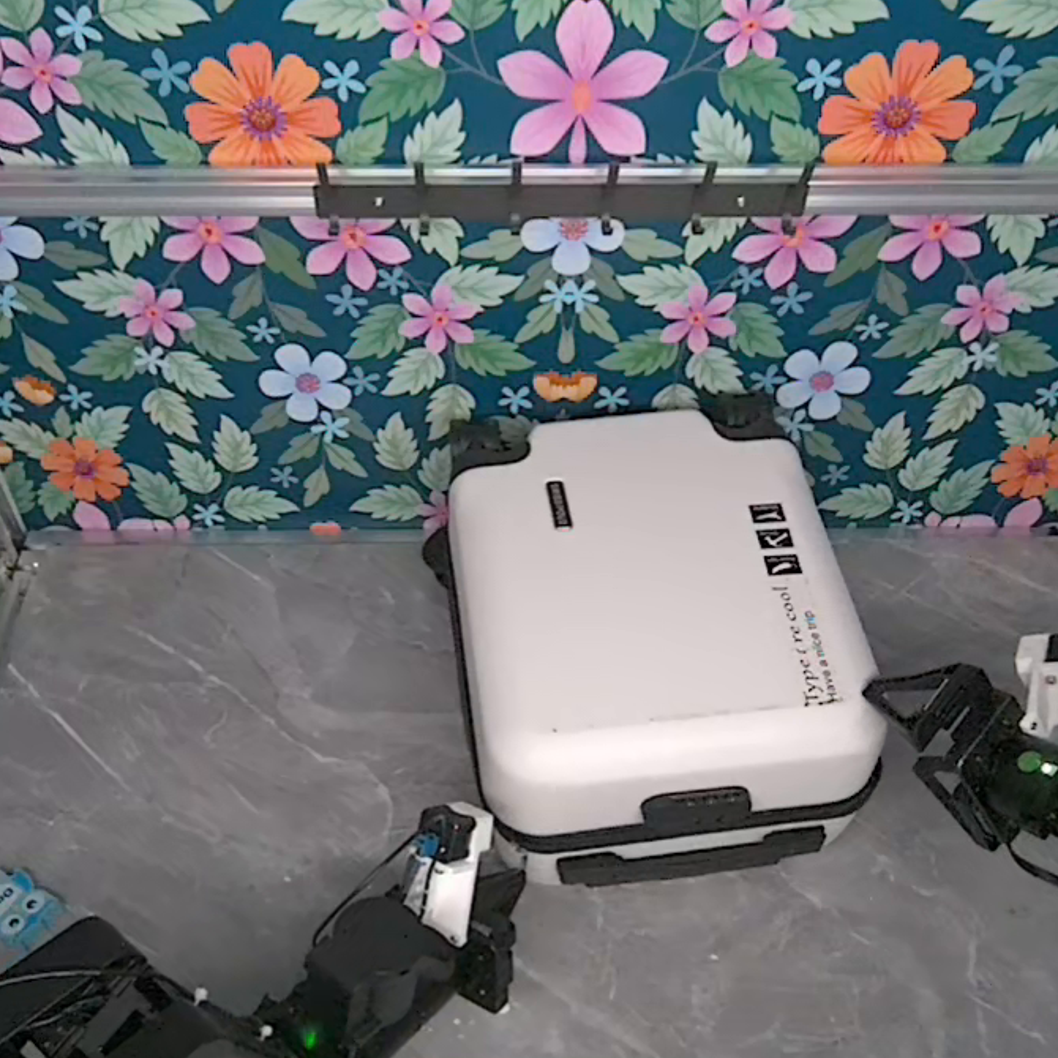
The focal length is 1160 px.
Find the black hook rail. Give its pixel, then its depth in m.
(615, 195), 0.924 m
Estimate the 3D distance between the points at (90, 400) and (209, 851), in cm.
46.3
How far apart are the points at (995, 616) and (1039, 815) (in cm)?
46.8
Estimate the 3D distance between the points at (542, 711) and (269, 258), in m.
0.481
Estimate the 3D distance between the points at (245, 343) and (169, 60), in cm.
25.9
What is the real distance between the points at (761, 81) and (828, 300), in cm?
22.3
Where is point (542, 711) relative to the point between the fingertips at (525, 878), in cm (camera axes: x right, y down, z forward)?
1.1, -13.1, -4.8
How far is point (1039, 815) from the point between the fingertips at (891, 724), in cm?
14.6
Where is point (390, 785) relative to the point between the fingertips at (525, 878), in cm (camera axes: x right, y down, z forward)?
-11.7, -5.3, 15.1
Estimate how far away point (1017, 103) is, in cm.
90.3
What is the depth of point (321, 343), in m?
1.077
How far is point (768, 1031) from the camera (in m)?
0.891
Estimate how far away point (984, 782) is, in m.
0.768
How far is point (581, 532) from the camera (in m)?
0.936
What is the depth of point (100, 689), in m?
1.106
